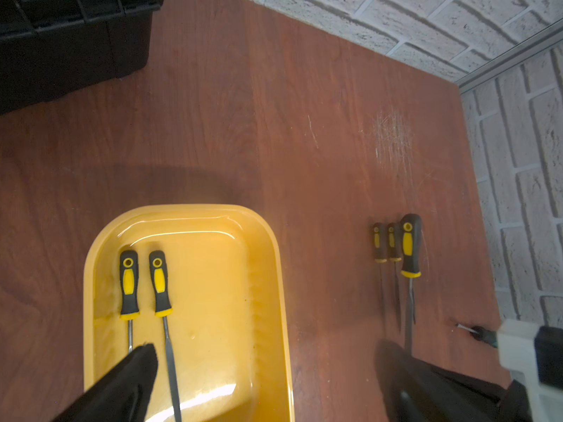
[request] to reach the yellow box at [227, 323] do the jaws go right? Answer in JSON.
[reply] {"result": false}
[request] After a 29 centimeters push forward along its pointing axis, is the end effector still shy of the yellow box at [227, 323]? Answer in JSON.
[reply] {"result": false}
